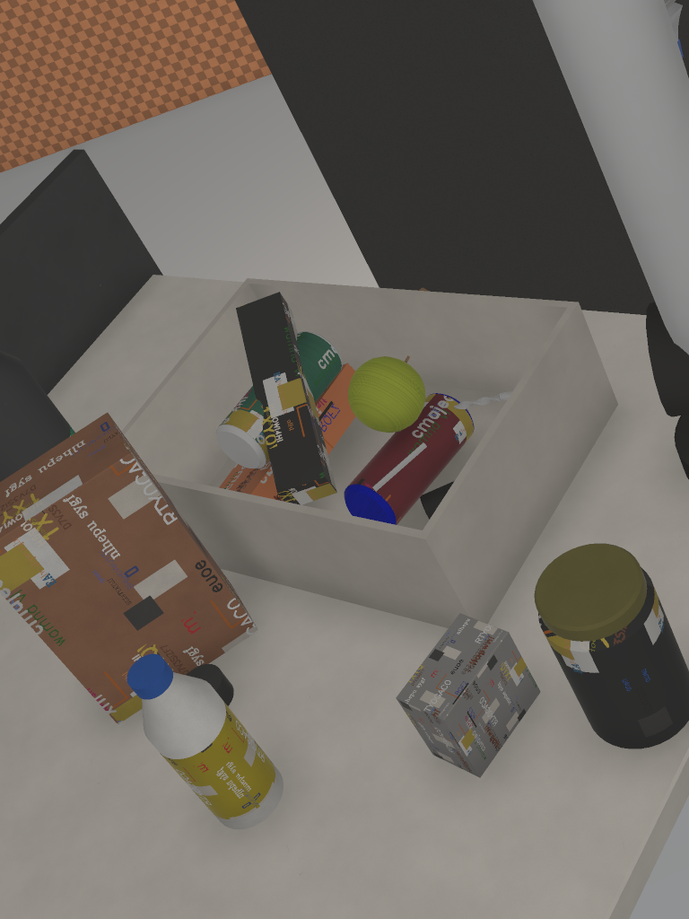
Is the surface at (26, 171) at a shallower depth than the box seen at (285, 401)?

no

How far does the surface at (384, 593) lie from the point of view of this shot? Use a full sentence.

From the lens, the surface at (384, 593) is about 112 cm away.

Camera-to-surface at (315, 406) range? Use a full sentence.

From the lens, the surface at (315, 406) is about 123 cm away.

